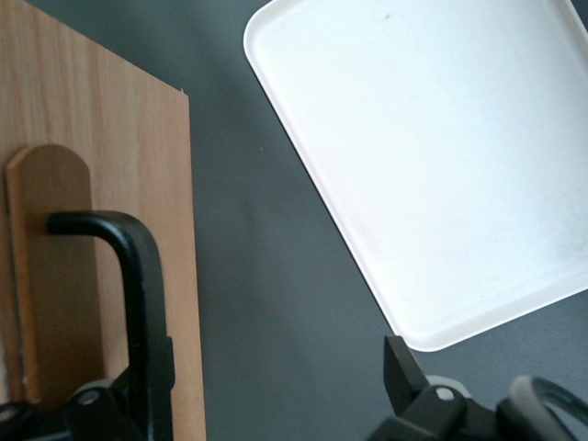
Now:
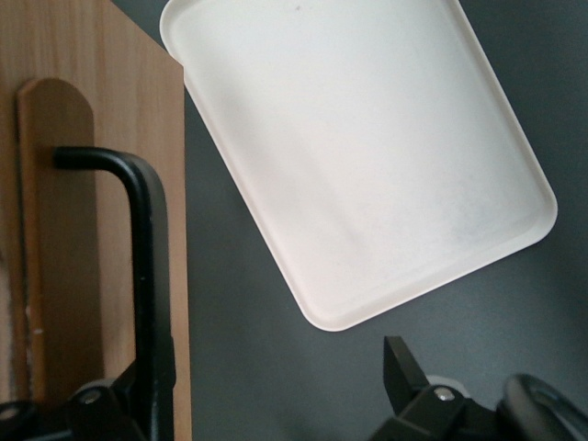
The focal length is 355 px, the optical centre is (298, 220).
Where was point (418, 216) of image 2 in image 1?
[518, 232]
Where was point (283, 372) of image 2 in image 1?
[371, 392]
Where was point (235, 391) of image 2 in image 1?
[320, 411]
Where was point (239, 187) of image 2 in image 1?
[325, 204]
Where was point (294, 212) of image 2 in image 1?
[384, 229]
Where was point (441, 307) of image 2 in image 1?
[543, 327]
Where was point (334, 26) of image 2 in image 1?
[427, 34]
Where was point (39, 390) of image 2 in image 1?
on the gripper
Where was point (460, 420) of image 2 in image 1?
on the gripper
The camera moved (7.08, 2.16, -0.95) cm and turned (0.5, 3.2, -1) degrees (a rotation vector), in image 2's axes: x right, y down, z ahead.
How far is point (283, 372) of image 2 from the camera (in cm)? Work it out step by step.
In image 1: (371, 392)
Lens distortion: small
Corrected for the turn = (371, 392) rotated by (-0.5, -3.2, 1) degrees = (348, 395)
Disparity in x = 348 - 283 = 65 px
Pixels from centre = 348 - 298 = 50 px
Depth = (focal length * move right - pixels from centre * move ahead) / disparity = (355 * 7.08 - 50 * (-0.95)) / 65 = (2513.4 - (-47.5)) / 65 = 2560.9 / 65 = 39.4 cm
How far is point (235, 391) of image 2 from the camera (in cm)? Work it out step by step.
In image 1: (320, 411)
Lens distortion: small
Corrected for the turn = (320, 411) rotated by (-0.5, -3.2, 1) degrees = (297, 415)
Disparity in x = 297 - 235 = 62 px
Pixels from centre = 297 - 298 = -1 px
Depth = (focal length * move right - pixels from centre * move ahead) / disparity = (355 * 7.08 - (-1) * (-0.95)) / 62 = (2513.4 - 0.95) / 62 = 2512.45 / 62 = 40.5 cm
